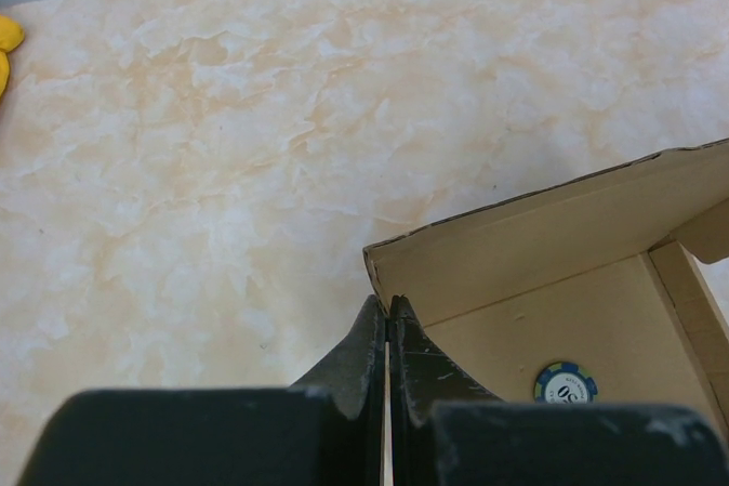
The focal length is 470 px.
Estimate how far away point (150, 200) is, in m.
0.317
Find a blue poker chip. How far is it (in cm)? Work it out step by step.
Location: (565, 383)
Opposite edges: (535, 382), (594, 382)
Size in pixels = 594 − 535 = 59 px
Actual size ≈ 3.6 cm
Distance from the camera = focal length × actual size ÷ size in pixels = 470 × 3.6 ÷ 59 = 28.7 cm
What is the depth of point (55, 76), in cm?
34.0
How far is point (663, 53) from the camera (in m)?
0.356
